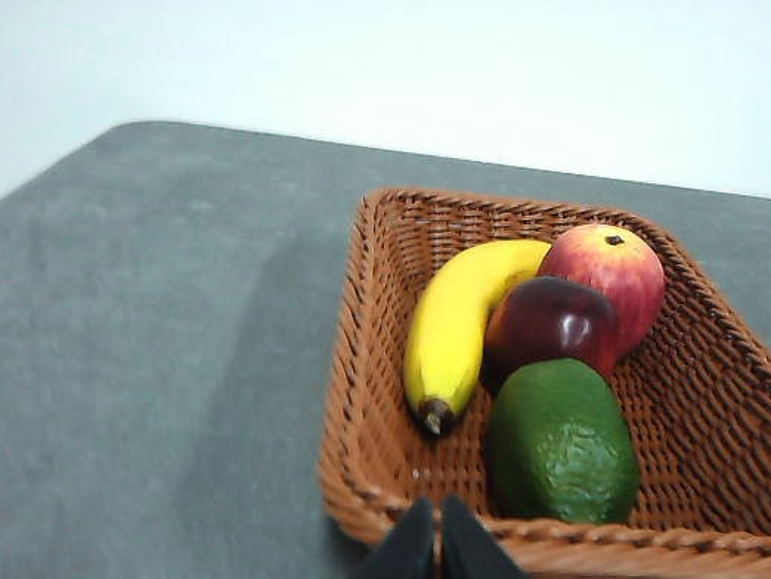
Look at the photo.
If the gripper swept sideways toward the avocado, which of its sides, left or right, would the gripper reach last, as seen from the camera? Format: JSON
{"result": "right"}
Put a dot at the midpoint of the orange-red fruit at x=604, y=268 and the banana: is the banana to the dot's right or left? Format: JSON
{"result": "left"}
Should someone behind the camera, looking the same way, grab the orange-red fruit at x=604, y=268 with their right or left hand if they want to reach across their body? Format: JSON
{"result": "left"}
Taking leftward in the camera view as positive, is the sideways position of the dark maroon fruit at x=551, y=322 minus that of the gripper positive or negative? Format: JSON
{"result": "negative"}
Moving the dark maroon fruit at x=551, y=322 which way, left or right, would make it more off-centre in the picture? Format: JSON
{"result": "right"}
